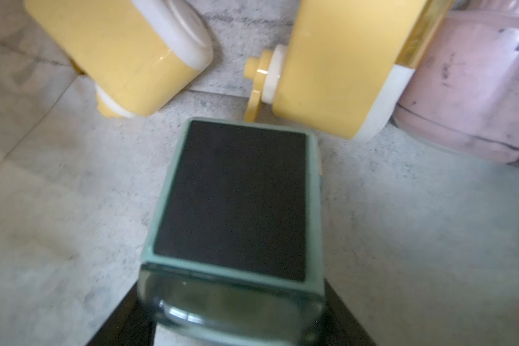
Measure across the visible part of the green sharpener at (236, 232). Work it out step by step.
True size ≈ 4.8 cm
Edge pixels: (153, 217), (322, 249)
Size in pixels = √((322 - 153)² + (249 - 217)²) = 172 px
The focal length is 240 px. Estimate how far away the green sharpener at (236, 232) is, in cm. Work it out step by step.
Depth = focal length · true size / size in pixels = 240 · 4.8 / 172 = 6.7 cm
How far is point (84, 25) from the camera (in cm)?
12.3
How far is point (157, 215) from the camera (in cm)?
7.2
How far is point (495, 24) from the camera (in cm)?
10.7
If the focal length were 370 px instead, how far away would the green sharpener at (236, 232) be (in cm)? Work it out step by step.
Depth = focal length · true size / size in pixels = 370 · 4.8 / 172 = 10.3 cm
